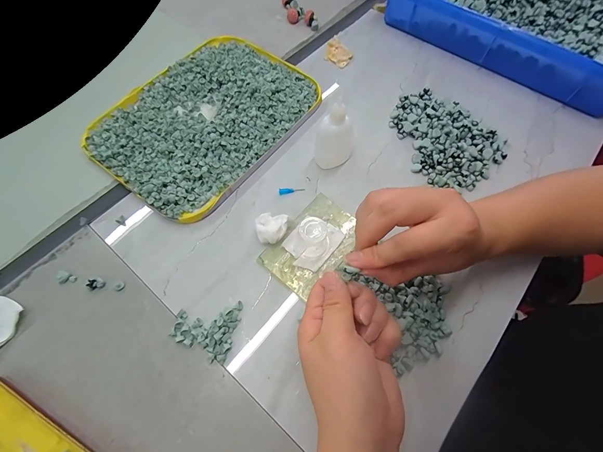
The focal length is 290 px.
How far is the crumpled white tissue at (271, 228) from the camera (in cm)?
30.9
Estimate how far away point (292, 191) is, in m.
0.336
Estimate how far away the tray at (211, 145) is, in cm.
37.6
